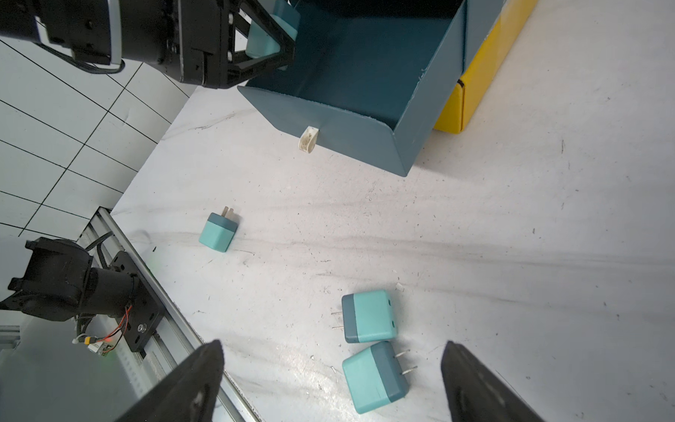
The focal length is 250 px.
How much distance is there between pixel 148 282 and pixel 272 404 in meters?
0.30

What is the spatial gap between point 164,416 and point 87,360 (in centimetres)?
53.3

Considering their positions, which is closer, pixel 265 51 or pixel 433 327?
pixel 265 51

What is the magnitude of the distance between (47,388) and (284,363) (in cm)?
47.9

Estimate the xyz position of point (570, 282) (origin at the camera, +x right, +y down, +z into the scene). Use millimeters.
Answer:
(189, 54, 207)

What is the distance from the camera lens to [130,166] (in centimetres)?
61.7

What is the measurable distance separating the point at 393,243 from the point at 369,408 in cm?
14.3

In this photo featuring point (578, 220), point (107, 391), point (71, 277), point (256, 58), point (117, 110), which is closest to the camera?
point (256, 58)

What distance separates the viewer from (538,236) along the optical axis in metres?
0.23

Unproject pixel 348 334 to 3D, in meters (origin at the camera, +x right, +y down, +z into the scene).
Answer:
(0.010, 0.107, 0.234)

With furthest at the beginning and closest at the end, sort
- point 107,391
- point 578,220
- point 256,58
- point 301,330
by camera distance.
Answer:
point 107,391, point 301,330, point 578,220, point 256,58

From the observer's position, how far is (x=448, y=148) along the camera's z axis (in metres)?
0.29

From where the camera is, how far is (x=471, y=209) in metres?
0.26

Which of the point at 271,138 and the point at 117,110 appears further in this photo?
the point at 117,110

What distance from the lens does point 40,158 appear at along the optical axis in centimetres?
49.9

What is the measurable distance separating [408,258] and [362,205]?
0.08 m

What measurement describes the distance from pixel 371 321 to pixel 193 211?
14.50 inches

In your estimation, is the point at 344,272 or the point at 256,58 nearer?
the point at 256,58

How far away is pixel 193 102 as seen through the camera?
607mm

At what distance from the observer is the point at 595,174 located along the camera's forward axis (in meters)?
0.23

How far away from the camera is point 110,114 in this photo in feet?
1.82

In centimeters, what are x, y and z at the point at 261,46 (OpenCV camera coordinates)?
(-6.1, -12.1, 20.0)

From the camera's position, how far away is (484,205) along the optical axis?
0.840ft
